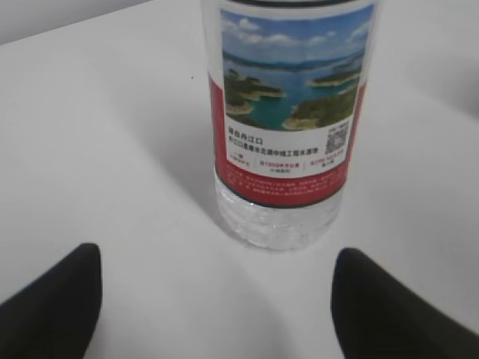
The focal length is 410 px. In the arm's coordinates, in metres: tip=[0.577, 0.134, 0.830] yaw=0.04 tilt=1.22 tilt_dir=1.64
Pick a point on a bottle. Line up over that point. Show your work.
Bottle: at (290, 33)
Where the gripper would land: (232, 353)
Offset right in the picture ≈ 0.024 m
Offset up in the picture ≈ 0.046 m
Picture right, in the arm's axes = (cos(yaw), sin(yaw)) = (cos(0.04), sin(0.04)) = (0.999, 0.040)
Picture up, in the arm's axes = (-sin(yaw), cos(yaw)) = (-0.040, 0.999)
Move = offset right · picture right + offset up · picture up = 0.024 · (0.999, 0.040) + 0.046 · (-0.040, 0.999) = (0.022, 0.047) m
Target = tip + move = (0.577, 0.134) + (0.022, 0.047) = (0.599, 0.181) m
Length of the move = √(0.022² + 0.047²) = 0.052 m
Already lined up (within 0.02 m)? 0.052 ≥ 0.02, so no
